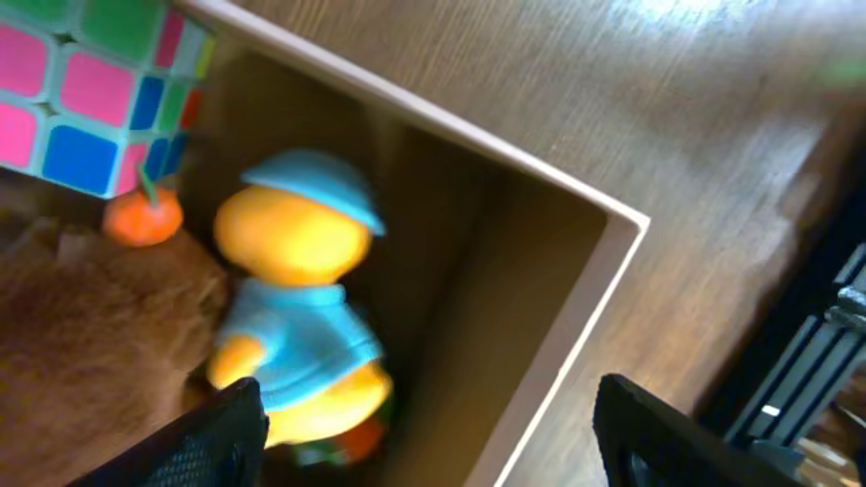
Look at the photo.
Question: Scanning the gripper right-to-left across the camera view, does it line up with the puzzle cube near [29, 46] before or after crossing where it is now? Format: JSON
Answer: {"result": "after"}

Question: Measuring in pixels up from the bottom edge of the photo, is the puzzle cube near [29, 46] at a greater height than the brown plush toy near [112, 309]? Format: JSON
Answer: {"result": "yes"}

